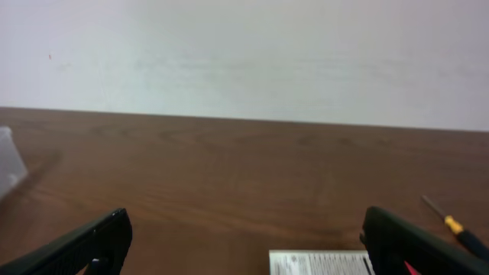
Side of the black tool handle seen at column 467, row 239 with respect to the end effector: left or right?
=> Right.
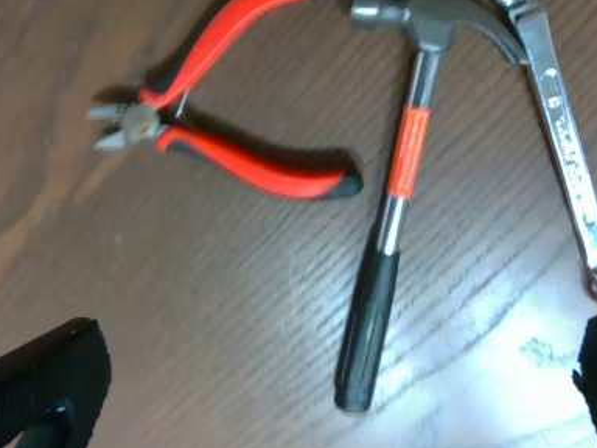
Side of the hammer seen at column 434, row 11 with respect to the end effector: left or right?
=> Right.
